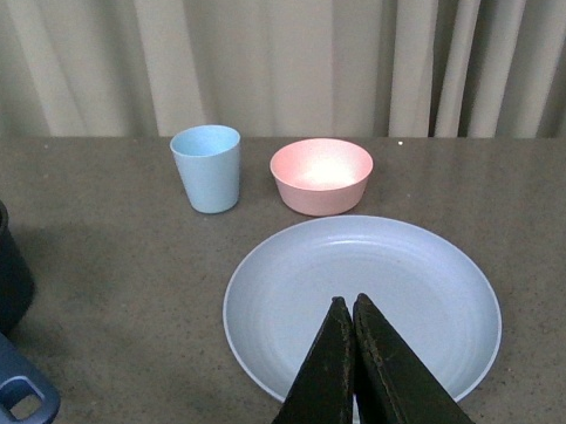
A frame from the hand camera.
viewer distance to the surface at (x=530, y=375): 34.8 centimeters.
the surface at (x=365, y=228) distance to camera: 48.0 centimeters.
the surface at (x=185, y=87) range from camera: 67.5 centimeters.
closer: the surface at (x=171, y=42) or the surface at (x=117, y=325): The surface at (x=117, y=325).
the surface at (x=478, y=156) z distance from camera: 65.0 centimeters.
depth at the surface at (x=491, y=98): 65.1 centimeters.
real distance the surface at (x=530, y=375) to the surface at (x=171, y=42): 57.3 centimeters.
